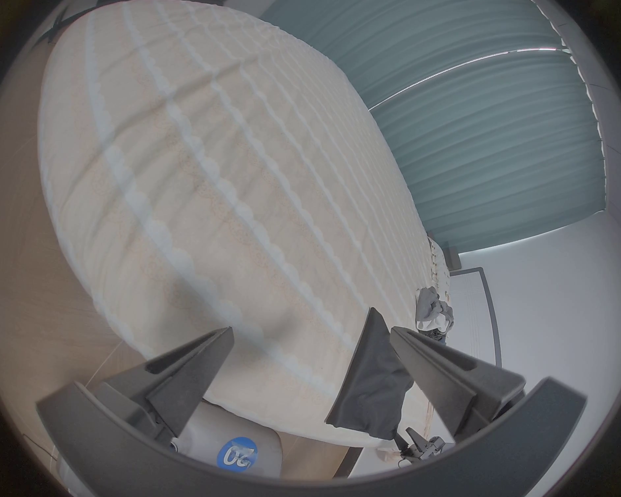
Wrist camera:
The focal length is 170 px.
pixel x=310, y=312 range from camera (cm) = 19.9
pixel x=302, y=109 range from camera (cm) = 29.0
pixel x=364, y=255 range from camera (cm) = 33.0
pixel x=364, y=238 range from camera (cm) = 34.5
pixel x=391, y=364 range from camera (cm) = 30.6
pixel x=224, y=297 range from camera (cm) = 13.2
